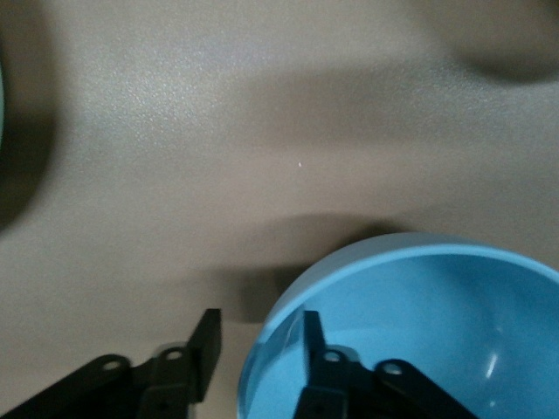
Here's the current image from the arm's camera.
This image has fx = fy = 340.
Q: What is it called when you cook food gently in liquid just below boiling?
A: Simmering.
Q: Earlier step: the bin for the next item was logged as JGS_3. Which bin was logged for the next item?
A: The bin logged for the next item was JGS_3.
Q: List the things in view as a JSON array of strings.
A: ["light blue bowl", "black gripper fingers", "beige-grey surface", "partly visible greenish object at the left edge"]
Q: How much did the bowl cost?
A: Can't tell from the photo.
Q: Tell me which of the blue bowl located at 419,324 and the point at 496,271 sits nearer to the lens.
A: The point at 496,271.
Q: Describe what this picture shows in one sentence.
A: A black two-fingered gripper is at the rim of a light blue bowl on a plain beige-grey surface, with shadows around it and a sliver of something greenish at the left edge.
